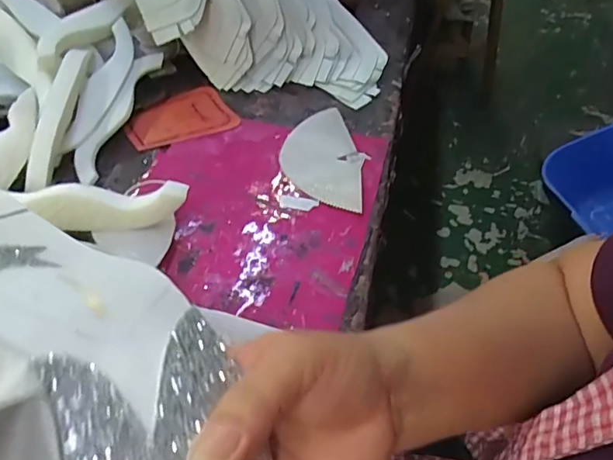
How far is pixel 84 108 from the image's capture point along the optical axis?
0.520 metres

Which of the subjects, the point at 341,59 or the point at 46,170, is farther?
the point at 341,59

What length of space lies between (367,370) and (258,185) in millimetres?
291

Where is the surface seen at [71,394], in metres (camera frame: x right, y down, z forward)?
(-0.080, 0.056, 0.180)

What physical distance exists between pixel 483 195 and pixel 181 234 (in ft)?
4.014

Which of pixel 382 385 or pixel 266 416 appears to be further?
pixel 382 385

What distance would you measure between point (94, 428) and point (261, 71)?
1.602 feet

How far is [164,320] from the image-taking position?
0.730 feet

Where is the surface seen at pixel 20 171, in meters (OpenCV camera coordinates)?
(-0.249, -0.051, 0.460)

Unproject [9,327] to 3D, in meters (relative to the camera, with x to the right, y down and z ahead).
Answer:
(-0.106, 0.035, 0.189)

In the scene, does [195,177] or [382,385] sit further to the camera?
[195,177]

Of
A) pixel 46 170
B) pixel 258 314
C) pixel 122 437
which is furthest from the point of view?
pixel 46 170

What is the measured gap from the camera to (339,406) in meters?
0.222

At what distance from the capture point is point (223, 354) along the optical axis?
23.0 centimetres

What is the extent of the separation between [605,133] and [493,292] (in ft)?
3.749

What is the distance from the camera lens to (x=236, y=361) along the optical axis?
0.230 meters

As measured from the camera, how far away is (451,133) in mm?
1751

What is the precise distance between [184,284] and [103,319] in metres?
0.209

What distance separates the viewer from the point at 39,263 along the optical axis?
0.237m

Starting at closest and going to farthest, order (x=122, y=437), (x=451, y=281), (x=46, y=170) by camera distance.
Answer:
(x=122, y=437)
(x=46, y=170)
(x=451, y=281)

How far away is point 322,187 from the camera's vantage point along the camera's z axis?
49.0 centimetres

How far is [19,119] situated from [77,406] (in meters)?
0.408

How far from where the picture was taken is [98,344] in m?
0.199
